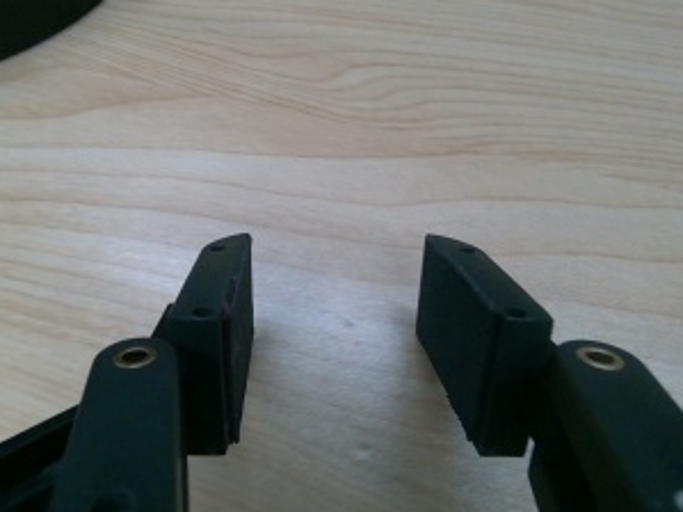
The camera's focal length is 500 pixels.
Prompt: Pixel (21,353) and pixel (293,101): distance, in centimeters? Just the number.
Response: 10.1

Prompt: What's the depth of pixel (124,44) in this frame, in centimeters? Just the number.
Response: 16.2

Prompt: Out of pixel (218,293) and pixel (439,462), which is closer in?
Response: pixel (218,293)

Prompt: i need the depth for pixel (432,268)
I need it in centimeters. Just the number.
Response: 9.2

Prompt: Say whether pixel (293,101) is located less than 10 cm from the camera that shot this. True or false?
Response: False.

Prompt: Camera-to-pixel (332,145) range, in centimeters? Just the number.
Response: 14.3

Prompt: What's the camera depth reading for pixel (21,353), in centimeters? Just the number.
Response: 10.7

